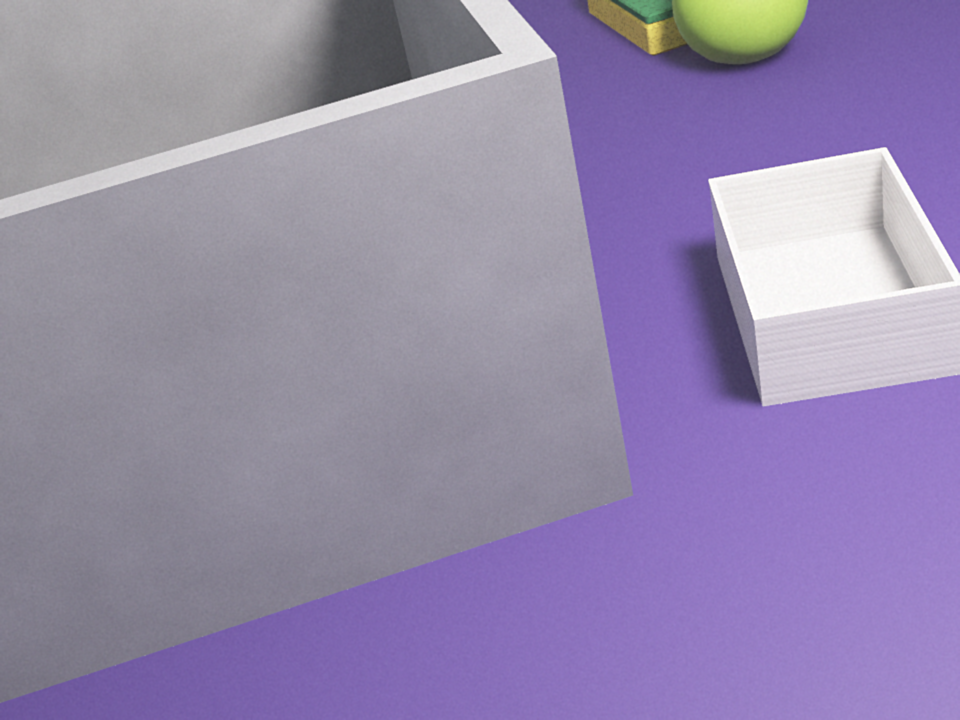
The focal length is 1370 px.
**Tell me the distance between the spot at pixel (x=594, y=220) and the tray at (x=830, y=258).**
12.2 cm

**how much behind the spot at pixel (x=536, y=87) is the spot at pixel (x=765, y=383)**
11.2 cm

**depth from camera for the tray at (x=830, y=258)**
58.7 cm

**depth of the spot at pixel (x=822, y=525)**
46.2 cm

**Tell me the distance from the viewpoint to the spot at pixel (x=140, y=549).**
45.2 cm

